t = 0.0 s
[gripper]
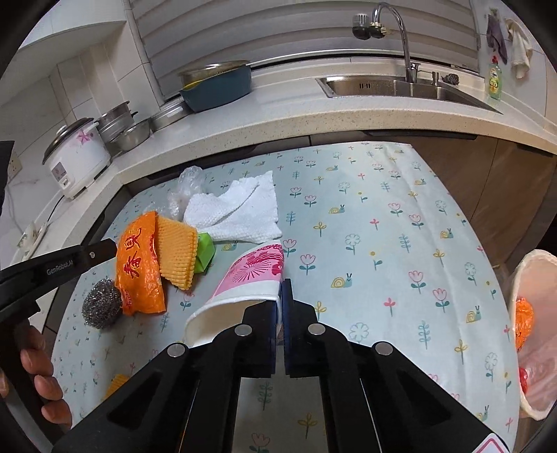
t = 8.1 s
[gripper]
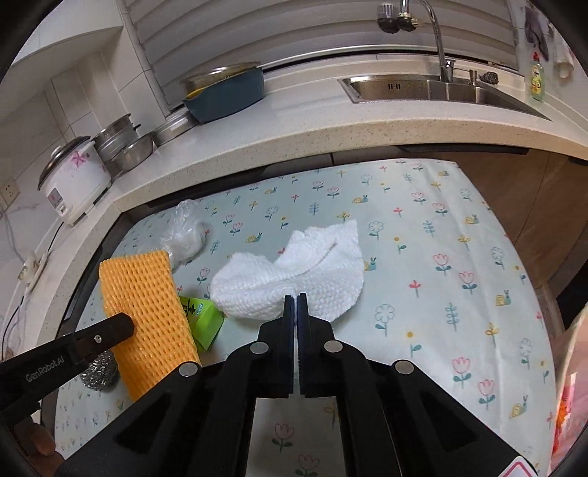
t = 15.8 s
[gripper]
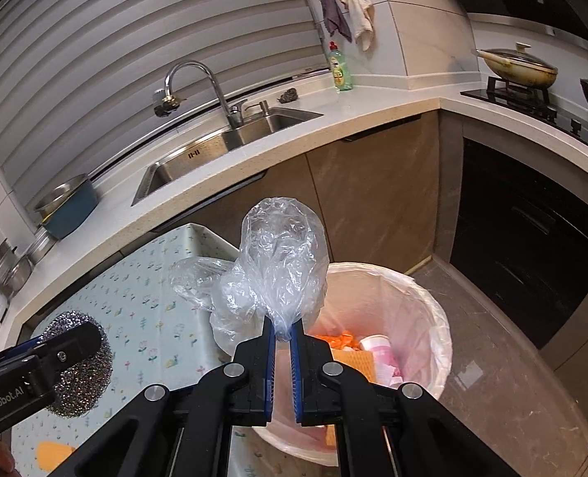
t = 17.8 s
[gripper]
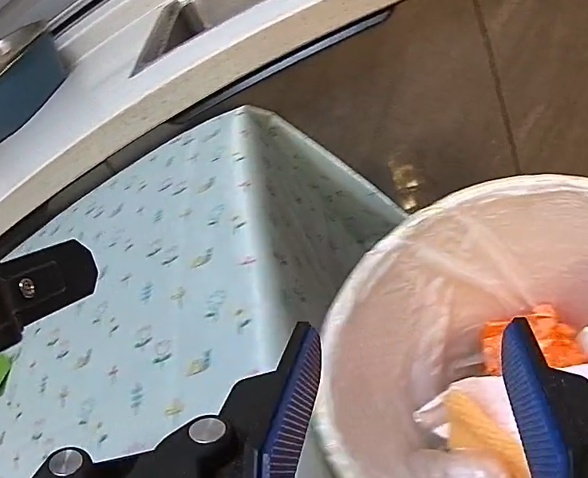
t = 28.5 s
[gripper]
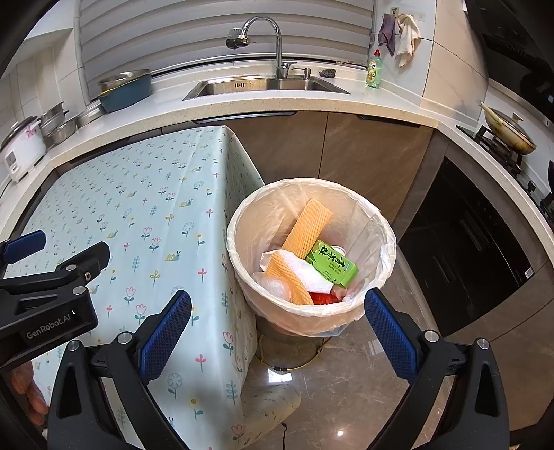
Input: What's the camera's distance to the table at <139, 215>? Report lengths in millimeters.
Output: 295
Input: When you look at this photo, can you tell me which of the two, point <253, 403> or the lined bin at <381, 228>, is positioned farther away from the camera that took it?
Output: lined bin at <381, 228>
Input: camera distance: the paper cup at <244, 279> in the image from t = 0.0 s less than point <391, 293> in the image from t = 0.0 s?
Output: Yes
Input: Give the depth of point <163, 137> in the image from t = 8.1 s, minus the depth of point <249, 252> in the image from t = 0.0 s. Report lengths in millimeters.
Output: 446
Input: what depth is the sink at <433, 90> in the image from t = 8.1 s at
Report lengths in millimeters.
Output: 535
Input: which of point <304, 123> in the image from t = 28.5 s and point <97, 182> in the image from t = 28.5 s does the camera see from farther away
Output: point <304, 123> in the image from t = 28.5 s
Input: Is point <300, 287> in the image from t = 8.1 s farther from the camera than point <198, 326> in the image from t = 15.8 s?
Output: No
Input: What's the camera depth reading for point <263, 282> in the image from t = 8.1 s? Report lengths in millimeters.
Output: 178
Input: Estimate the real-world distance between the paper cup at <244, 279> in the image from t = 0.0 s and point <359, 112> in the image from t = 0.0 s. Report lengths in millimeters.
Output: 356
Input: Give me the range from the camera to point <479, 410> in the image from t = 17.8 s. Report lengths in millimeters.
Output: 306
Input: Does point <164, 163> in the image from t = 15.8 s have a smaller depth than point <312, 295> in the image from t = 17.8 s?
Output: No
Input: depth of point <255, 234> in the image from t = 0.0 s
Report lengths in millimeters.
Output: 247
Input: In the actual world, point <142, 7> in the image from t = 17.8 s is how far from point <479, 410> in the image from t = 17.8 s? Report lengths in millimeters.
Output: 1033
